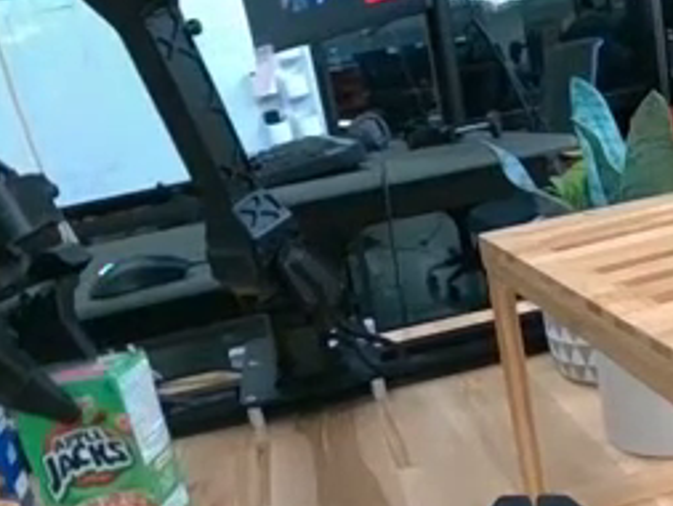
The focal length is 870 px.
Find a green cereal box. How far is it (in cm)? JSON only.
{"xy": [105, 459], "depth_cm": 53.0}
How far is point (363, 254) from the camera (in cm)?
123.1
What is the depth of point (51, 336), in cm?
54.2
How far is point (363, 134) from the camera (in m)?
1.494
